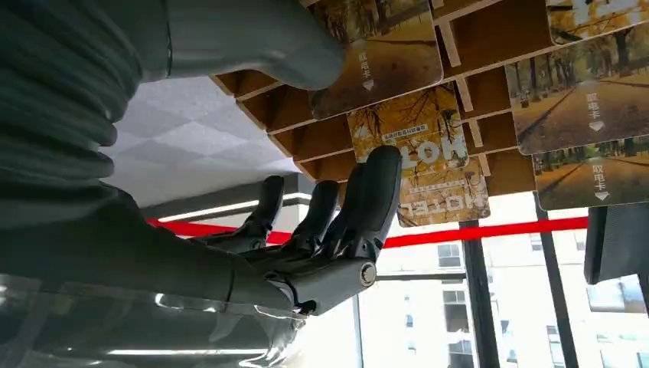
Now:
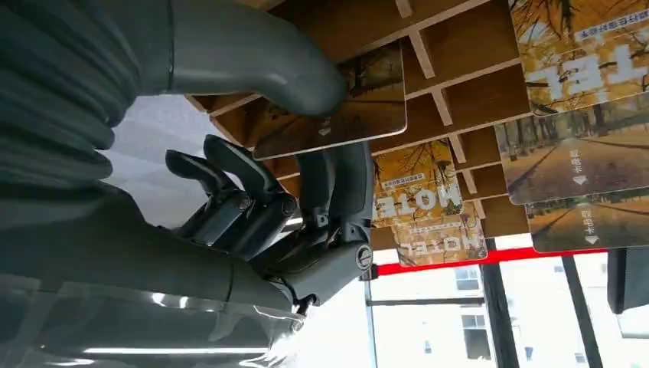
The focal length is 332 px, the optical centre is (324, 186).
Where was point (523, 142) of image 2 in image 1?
[536, 86]
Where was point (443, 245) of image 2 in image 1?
[445, 204]
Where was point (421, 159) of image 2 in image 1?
[424, 109]
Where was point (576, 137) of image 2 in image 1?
[595, 79]
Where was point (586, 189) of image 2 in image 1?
[603, 136]
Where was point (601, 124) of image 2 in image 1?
[624, 63]
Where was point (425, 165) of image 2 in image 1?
[428, 115]
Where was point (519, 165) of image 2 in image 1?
[530, 112]
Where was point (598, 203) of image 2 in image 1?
[611, 157]
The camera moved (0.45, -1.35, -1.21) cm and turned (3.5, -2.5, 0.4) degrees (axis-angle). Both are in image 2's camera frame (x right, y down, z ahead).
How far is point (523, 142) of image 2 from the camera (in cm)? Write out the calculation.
Match in image 1: (536, 86)
Lens distortion: small
Without the rotation = (536, 86) rotated by (-3.5, 2.5, -0.4) degrees = (553, 104)
Shift in y = 104 - 142 = -38 px
Pixels from centre = 104 - 186 = -82 px
Depth = (focal length · move down - pixels from centre · move ahead) / shift = (332 · (-1.35) - (-82) · (-1.21)) / (-38) = (-448.2 - 99.22) / (-38) = -547.42 / (-38) = 14.4 cm
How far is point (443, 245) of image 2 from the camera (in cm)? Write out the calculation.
Match in image 1: (445, 204)
Lens distortion: small
Without the rotation = (445, 204) rotated by (-3.5, 2.5, -0.4) degrees = (463, 224)
Shift in y = 224 - 245 = -21 px
Pixels from centre = 224 - 186 = 38 px
Depth = (focal length · move down - pixels from centre · move ahead) / shift = (332 · (-1.35) - 38 · (-1.21)) / (-21) = (-448.2 - (-45.98)) / (-21) = -402.22 / (-21) = 19.2 cm
